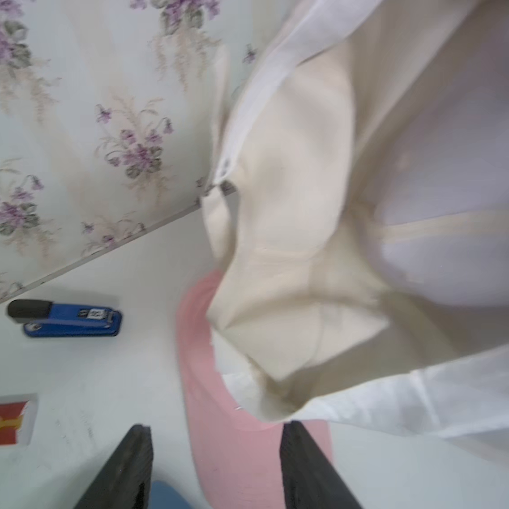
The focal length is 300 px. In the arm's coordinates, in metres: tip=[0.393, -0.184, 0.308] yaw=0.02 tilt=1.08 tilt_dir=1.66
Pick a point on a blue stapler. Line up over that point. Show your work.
Blue stapler: pixel (68, 318)
Spot straight below the gripper: (249, 471)
Error right in the image: about -0.244 m
Error up in the image: about 0.171 m
Image right, in the arm's axes = (cos(yaw), sin(yaw)) = (cos(0.02), sin(0.02)) = (1.000, 0.020)
Image up, in the arm's axes = (-sin(yaw), cos(yaw)) = (-0.020, 1.000)
Move = error right * image right + error up * image up = -0.244 * (1.000, 0.020) + 0.171 * (-0.020, 1.000) = (-0.247, 0.166) m
Target = tip + move = (0.393, -0.184) + (-0.247, 0.166) = (0.146, -0.018) m
Length of the move = sqrt((-0.247)^2 + 0.166^2) = 0.298 m
Lined up before moving (within 0.02 m)? 0.298 >= 0.02, so no
